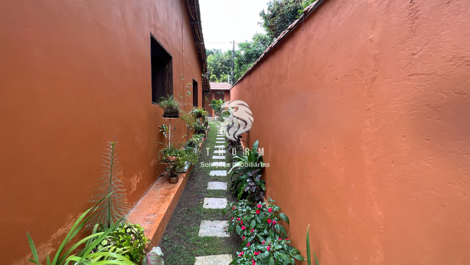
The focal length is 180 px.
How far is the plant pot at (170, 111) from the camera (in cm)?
292.0
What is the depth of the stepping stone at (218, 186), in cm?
343.6
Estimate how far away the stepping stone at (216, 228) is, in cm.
224.6
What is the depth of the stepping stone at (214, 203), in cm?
281.2
